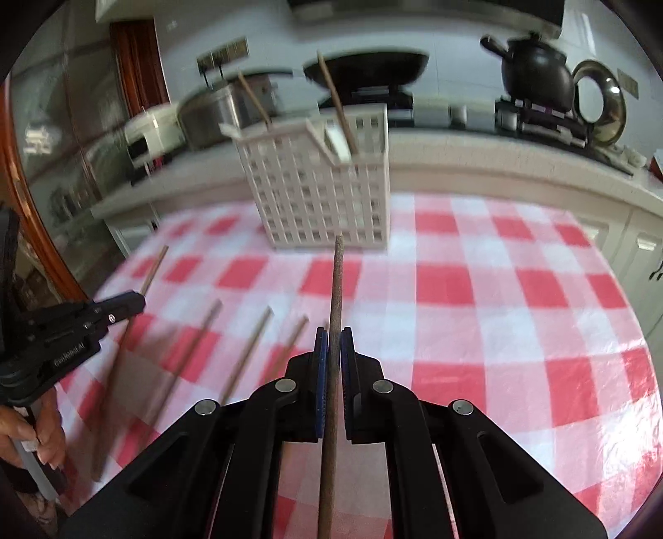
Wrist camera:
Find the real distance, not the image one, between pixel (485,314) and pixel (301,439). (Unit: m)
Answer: Roughly 0.192 m in a straight line.
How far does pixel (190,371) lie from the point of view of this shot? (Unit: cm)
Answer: 19.4 cm, roughly.
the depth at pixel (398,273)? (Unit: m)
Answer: The depth is 0.251 m.
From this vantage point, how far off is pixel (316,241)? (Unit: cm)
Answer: Roughly 28.9 cm from the viewpoint.
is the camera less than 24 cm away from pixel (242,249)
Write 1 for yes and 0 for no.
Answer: 0
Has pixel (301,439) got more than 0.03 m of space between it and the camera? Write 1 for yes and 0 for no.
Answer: 1
